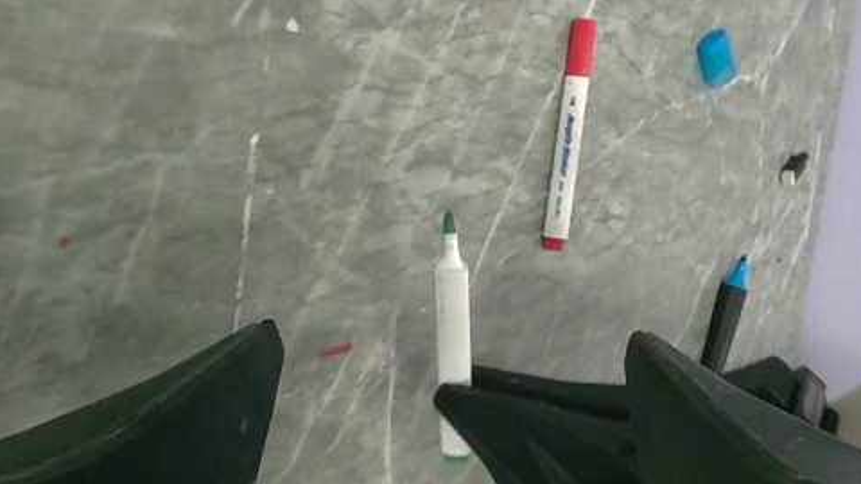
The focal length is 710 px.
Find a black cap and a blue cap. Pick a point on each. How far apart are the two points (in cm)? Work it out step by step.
Black cap: at (793, 165), depth ≈ 60.6 cm
Blue cap: at (716, 56), depth ≈ 46.7 cm
Difference across the image ≈ 12.6 cm
Depth difference = 60.6 - 46.7 = 13.9 cm
Straight-line distance = sqrt(difference across the image^2 + depth difference^2) = sqrt(12.6^2 + 13.9^2) = 18.8 cm
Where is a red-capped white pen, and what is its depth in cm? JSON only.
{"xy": [567, 131], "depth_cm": 37.1}
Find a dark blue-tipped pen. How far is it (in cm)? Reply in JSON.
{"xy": [727, 307], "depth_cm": 53.9}
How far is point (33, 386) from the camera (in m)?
0.22
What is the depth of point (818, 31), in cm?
61.2
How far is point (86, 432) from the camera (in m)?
0.09
